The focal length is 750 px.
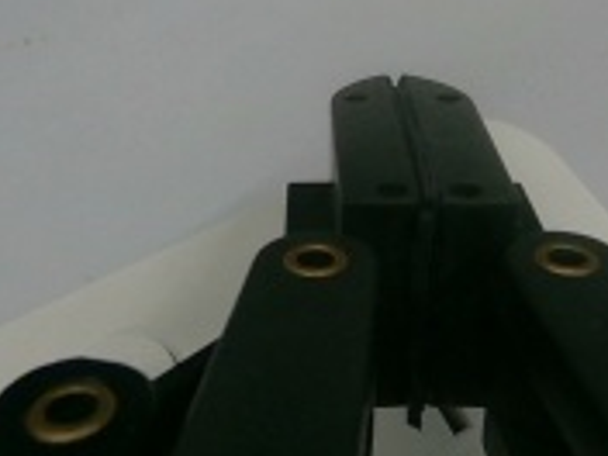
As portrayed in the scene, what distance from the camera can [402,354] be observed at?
8.6 centimetres

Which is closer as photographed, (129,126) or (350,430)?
(350,430)

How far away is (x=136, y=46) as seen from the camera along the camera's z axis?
168 mm

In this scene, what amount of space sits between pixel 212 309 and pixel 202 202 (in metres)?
0.05

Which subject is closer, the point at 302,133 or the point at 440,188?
the point at 440,188

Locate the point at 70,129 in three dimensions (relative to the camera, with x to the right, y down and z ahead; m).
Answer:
(-0.049, -0.021, 0.158)

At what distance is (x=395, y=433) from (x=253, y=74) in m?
0.10

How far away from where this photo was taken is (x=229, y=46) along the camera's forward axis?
168 mm

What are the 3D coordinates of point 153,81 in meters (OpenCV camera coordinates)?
(-0.033, -0.032, 0.164)

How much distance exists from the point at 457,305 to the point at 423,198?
0.01 m

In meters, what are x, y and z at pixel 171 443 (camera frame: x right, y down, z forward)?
(-0.011, 0.018, 0.065)

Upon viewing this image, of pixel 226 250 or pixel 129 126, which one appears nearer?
pixel 226 250

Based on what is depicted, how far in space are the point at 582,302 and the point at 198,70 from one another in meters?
0.12

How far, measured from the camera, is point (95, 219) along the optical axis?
0.488 ft

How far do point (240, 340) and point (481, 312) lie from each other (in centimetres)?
3.1

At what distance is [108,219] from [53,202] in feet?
0.04

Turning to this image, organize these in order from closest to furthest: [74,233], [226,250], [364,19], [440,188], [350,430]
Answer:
[350,430], [440,188], [226,250], [74,233], [364,19]

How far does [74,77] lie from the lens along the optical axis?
16.5 cm

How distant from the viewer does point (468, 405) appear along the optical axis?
0.09 metres

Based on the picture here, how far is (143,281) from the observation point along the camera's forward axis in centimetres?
10.9

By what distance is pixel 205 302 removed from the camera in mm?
107

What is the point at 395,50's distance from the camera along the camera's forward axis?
0.17 m

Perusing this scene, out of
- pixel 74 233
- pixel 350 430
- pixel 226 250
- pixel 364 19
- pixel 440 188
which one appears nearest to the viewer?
pixel 350 430
